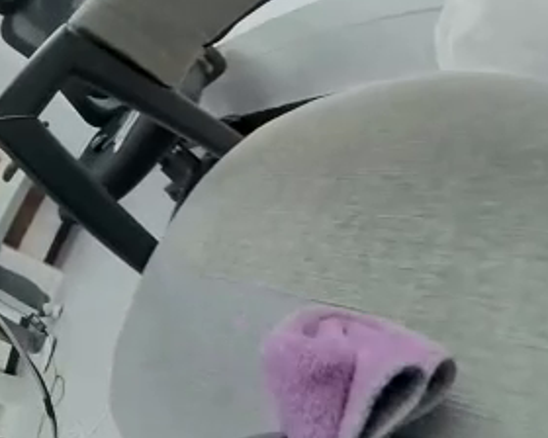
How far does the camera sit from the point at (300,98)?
102.8 cm from the camera.
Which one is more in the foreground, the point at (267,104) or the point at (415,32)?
The point at (415,32), by the look of it.
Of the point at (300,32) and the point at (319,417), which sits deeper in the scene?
The point at (300,32) is the farther one.
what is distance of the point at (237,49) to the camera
Estimated at 99.4 cm.
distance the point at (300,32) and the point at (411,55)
32.9 cm
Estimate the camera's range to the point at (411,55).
74.0 cm.
